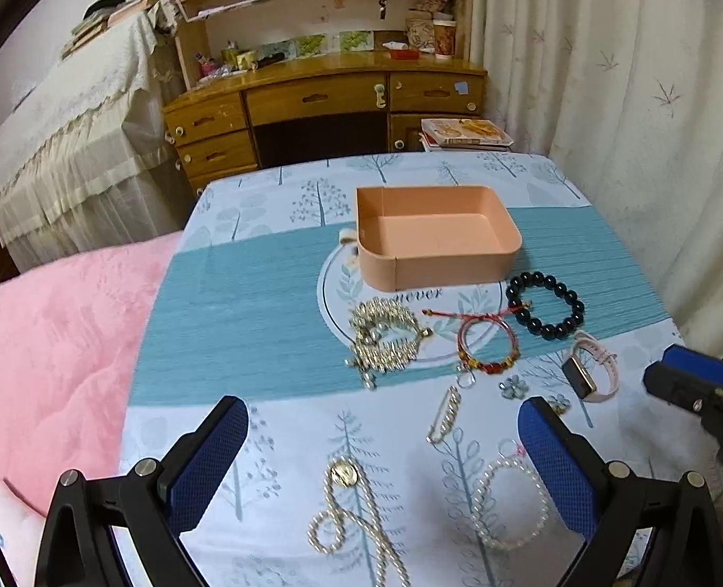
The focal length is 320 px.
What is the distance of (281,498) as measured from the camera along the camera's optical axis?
21.3cm

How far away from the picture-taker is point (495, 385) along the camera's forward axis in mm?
259

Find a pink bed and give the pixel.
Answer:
(53, 362)

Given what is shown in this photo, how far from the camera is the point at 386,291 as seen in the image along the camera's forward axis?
33.6cm

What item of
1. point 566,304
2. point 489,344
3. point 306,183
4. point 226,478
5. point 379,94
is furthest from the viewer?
point 379,94

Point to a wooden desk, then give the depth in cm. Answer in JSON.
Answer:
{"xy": [329, 101], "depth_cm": 96.9}

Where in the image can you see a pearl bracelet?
(510, 503)

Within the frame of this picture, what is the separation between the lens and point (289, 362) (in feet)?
0.961

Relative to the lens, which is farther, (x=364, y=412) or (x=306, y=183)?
(x=306, y=183)

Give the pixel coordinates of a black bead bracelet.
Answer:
(545, 305)

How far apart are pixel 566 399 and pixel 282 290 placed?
31.2 centimetres

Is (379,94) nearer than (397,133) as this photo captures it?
Yes

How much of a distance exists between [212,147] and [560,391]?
1294mm

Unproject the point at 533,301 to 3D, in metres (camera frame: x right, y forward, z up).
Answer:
(0.186, 0.314, -0.007)

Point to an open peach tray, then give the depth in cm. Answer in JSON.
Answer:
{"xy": [436, 258], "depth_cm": 30.2}

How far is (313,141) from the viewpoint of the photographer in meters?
1.390

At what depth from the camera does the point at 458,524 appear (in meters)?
0.188

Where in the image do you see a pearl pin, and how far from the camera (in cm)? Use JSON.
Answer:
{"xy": [445, 414], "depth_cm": 24.7}

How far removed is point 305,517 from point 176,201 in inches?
54.94

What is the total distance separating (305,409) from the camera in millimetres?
262

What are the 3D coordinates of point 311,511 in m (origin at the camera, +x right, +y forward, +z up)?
(-0.041, 0.205, -0.167)

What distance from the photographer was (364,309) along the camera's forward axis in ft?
1.060

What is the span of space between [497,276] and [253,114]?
105.5cm
